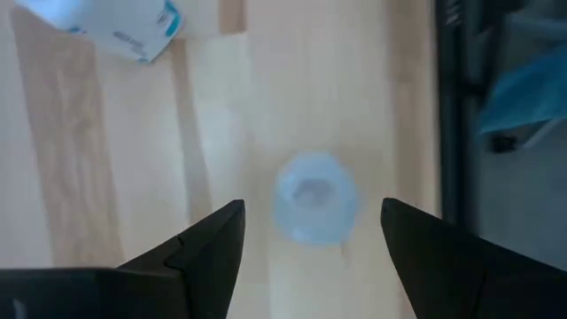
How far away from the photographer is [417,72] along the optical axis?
150mm

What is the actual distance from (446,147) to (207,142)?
131 millimetres

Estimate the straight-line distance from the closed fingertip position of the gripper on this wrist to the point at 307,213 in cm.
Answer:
5.4

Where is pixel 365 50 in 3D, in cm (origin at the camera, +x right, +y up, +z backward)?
(4.2, 6.0, -15.1)

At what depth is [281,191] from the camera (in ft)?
0.53

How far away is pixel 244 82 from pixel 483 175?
0.455ft

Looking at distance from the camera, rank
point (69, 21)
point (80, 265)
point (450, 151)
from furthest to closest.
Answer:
point (80, 265), point (450, 151), point (69, 21)

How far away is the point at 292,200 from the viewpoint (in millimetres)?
162

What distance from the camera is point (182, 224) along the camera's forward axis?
16.9 cm

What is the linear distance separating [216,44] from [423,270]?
144 millimetres

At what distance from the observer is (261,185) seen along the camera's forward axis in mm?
163

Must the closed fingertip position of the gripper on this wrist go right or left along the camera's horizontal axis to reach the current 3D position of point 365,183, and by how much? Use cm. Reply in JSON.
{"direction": "right", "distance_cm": 3.4}

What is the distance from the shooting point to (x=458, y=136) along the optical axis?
0.497 ft

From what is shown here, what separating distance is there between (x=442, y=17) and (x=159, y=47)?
0.15 m

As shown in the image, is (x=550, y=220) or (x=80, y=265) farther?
(x=80, y=265)

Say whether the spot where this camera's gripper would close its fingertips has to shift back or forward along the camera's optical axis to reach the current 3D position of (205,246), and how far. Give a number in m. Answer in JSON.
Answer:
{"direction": "back", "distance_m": 0.040}

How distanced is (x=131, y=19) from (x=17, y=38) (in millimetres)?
100

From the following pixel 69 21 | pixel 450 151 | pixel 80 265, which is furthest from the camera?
pixel 80 265

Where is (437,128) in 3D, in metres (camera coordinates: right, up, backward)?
(0.081, 0.019, -0.153)

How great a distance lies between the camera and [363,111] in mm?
155

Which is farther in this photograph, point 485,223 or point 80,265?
point 80,265

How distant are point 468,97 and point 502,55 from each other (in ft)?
0.09

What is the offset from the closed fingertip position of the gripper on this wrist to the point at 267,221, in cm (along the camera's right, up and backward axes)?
(-2.1, -1.5, -5.5)

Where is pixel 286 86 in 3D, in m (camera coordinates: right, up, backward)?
(0.000, 0.041, -0.156)

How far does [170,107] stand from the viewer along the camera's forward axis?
0.16 meters

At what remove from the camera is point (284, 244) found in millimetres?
166
